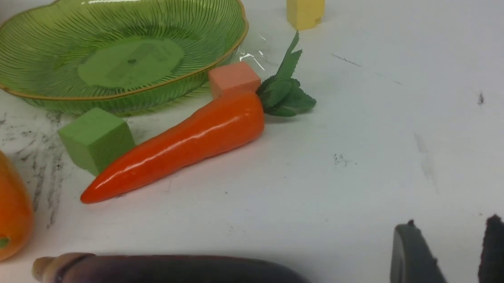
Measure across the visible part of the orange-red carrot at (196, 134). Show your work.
Real size ≈ 12.8 cm
Edge pixels: (98, 175), (262, 108)
Size in the image = √((262 − 98)² + (175 − 108)²) = 177 px
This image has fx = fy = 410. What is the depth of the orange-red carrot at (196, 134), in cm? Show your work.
Depth = focal length × real size / size in the image = 410 × 12.8 / 177 = 29.6 cm
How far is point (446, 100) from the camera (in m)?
0.365
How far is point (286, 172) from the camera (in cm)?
30.8
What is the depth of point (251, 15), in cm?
50.6
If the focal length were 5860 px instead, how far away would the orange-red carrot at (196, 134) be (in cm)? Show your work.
Depth = focal length × real size / size in the image = 5860 × 12.8 / 177 = 423.8 cm
